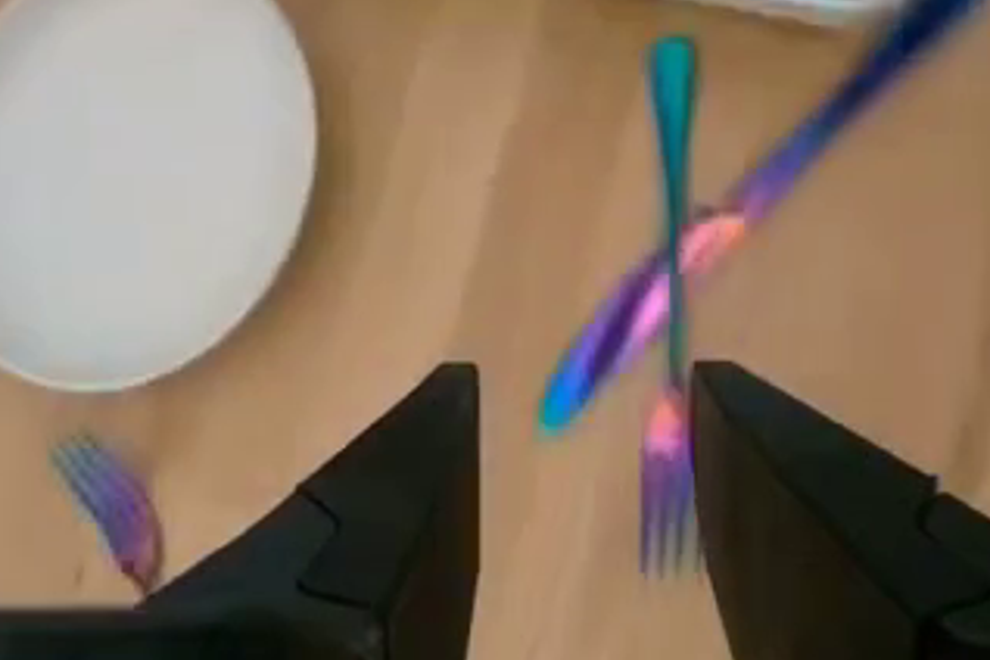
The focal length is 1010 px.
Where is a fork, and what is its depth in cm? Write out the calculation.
Location: (670, 60)
Endpoints: (670, 38), (670, 568)
Apparent span = 568 − 38 = 530 px
Actual span ≈ 20.1 cm
Distance = focal length × actual span ÷ apparent span = 1010 × 20.1 ÷ 530 = 38.3 cm
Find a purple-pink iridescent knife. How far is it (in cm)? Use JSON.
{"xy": [630, 319], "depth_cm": 38.3}
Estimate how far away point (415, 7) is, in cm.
43.2
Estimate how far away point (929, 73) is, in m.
0.368
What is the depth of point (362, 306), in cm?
41.3
